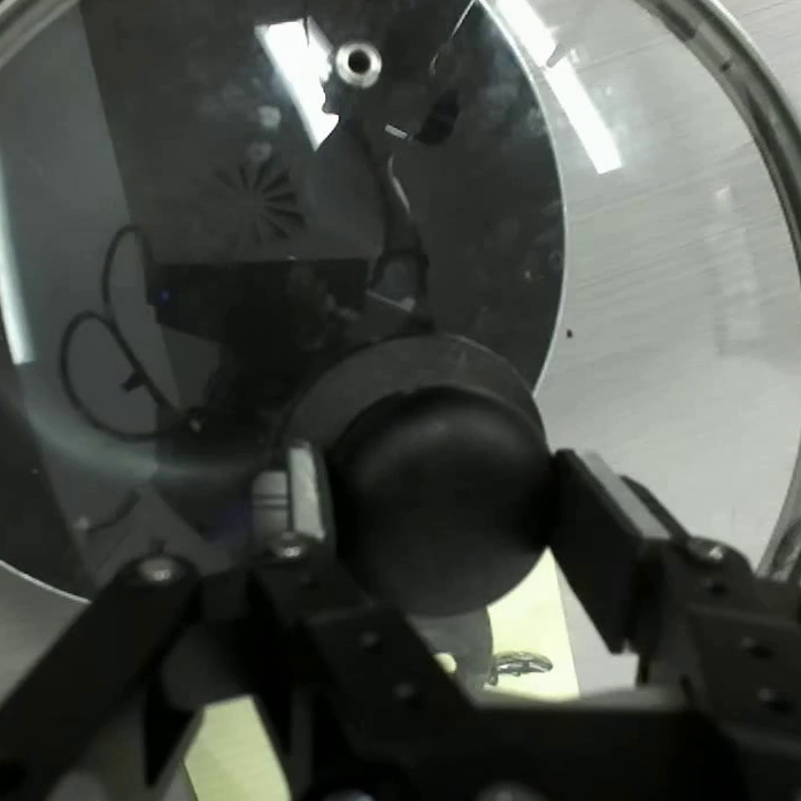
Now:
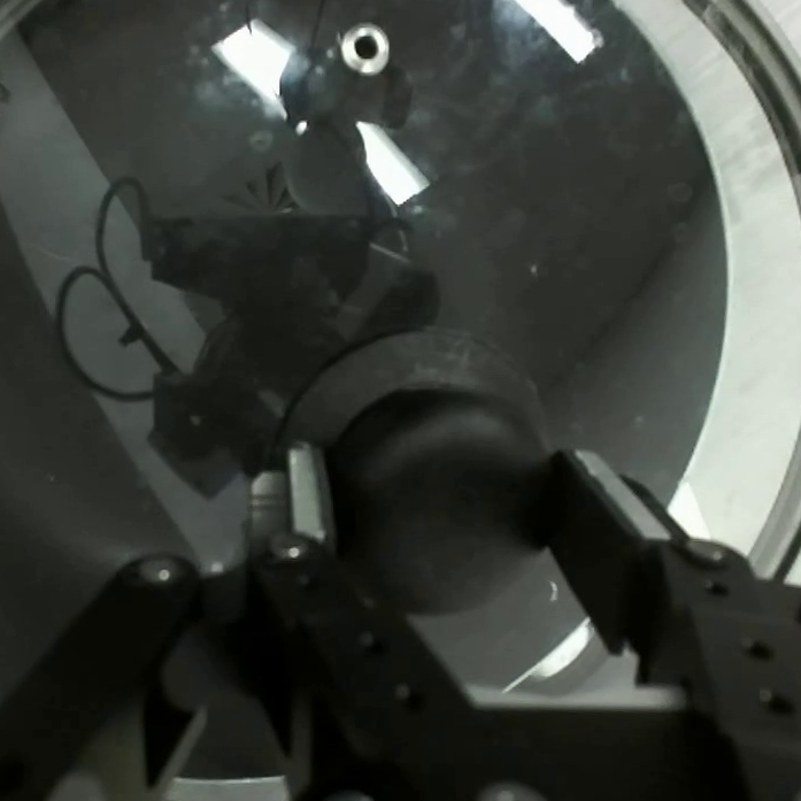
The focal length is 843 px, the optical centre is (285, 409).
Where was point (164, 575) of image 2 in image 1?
on the gripper
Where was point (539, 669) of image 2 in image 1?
hidden
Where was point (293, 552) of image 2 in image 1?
on the gripper
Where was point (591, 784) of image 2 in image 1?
on the gripper
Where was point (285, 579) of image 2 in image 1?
on the gripper
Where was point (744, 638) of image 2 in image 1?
on the gripper
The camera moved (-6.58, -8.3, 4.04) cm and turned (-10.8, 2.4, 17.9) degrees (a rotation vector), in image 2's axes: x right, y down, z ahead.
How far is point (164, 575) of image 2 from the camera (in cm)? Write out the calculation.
In image 1: it moves with the camera, so can't triangulate
Depth ~ 11.5 cm
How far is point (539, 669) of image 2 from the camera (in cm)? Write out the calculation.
In image 1: hidden, so can't triangulate
Depth ~ 22.8 cm
